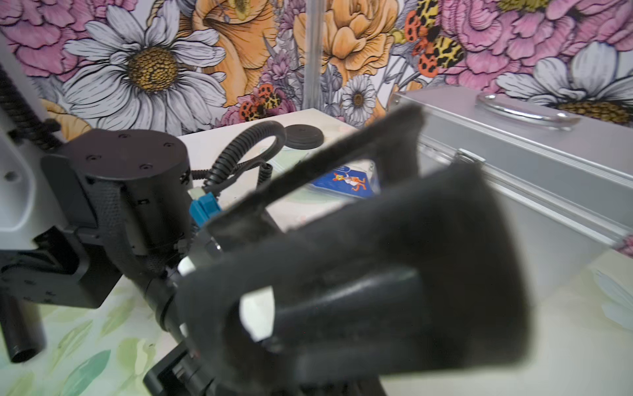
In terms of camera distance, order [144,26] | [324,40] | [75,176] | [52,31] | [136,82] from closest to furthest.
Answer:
1. [75,176]
2. [52,31]
3. [144,26]
4. [136,82]
5. [324,40]

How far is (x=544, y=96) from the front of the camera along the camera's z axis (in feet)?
1.179

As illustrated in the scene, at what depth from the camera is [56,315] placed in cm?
22.1

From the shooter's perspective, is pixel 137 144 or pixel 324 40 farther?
pixel 324 40

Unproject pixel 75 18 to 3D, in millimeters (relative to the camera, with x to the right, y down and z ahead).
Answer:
(-415, -310, 391)

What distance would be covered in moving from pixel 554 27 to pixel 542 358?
423mm

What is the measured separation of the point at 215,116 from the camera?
0.625 m

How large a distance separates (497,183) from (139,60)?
663 millimetres

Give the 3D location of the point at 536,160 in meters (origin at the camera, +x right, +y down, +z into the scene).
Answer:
(0.205, -0.040, 0.201)

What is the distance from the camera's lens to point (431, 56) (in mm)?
459

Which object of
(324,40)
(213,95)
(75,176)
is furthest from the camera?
(324,40)

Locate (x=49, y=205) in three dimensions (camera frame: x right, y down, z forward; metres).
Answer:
(-0.163, -0.002, 0.138)

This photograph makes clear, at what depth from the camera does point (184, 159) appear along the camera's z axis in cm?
14.9

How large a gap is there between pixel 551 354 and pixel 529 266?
8.6 centimetres

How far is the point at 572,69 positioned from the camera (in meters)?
0.329

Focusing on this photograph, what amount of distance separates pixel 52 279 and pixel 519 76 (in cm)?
62.5

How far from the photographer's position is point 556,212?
200mm

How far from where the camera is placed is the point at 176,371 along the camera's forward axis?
118 millimetres

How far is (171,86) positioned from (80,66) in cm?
15.1

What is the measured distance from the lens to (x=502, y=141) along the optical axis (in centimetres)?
21.8

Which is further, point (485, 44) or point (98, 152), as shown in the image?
point (485, 44)

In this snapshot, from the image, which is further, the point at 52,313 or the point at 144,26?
the point at 144,26

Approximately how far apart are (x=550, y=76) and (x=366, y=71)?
14.28 inches
